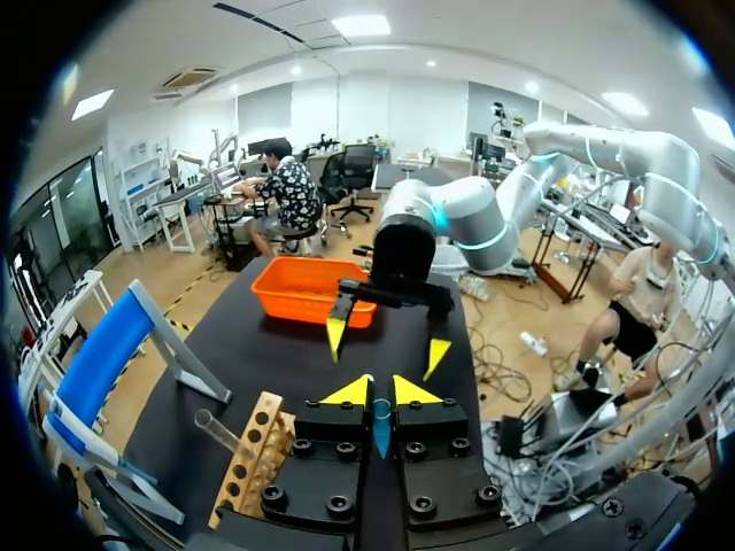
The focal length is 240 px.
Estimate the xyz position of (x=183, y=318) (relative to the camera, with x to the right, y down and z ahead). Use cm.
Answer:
(-162.0, 25.5, 151.9)

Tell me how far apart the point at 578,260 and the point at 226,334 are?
12.658 feet

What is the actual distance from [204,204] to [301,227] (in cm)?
89.9

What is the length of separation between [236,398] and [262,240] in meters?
1.75

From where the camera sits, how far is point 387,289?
28.4cm

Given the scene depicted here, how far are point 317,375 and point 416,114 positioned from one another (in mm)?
5043

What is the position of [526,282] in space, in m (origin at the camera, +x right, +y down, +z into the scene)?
(1.423, -0.045, 2.067)

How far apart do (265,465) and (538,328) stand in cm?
191.7

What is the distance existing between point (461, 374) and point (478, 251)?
9.68 inches

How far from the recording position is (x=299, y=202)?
171.4 centimetres

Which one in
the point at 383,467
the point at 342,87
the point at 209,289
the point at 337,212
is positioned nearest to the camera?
the point at 383,467

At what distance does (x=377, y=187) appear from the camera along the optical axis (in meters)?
1.63

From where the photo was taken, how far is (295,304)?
0.52 m

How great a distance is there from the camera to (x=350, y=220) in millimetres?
3010

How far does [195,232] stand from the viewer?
2.88 m

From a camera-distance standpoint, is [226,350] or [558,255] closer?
[226,350]

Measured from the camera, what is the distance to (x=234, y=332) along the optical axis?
1.682 feet

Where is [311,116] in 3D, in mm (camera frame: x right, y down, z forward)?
(-1428, -3598, 4059)

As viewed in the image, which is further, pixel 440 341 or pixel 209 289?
pixel 209 289

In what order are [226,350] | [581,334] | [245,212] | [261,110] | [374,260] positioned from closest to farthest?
[374,260]
[226,350]
[581,334]
[245,212]
[261,110]

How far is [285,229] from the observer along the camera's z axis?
5.841ft

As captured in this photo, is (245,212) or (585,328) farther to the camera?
(245,212)

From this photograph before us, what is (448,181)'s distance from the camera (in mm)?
1936
